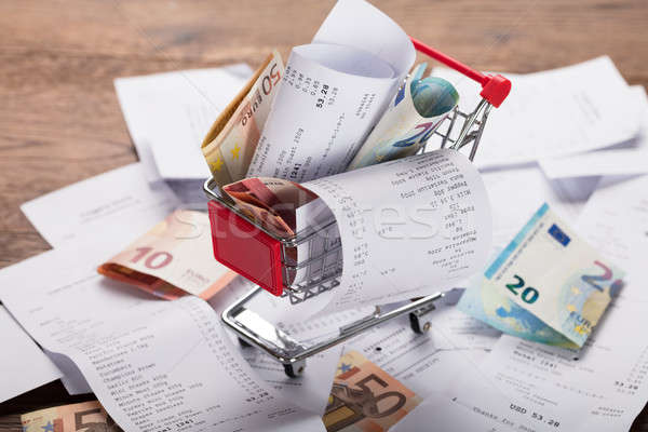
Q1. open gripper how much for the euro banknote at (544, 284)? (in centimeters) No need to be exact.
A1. 7

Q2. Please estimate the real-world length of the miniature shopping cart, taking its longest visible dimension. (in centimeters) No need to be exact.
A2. 14

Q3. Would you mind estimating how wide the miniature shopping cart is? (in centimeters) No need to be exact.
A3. 10

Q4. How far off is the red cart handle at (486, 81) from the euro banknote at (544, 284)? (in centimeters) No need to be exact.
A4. 12

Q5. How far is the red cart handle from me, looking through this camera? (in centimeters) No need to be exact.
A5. 44

